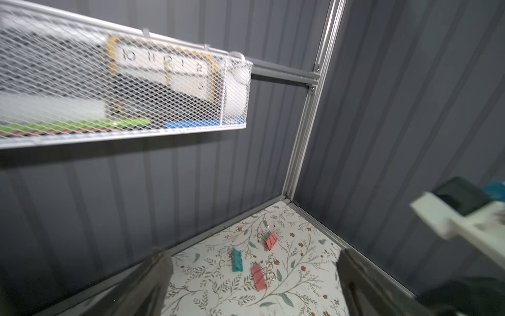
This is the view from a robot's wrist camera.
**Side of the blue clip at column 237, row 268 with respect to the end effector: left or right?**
Left.

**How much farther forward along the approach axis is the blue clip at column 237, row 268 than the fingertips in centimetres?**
21.9 centimeters.

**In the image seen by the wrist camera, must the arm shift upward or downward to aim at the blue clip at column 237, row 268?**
Down.

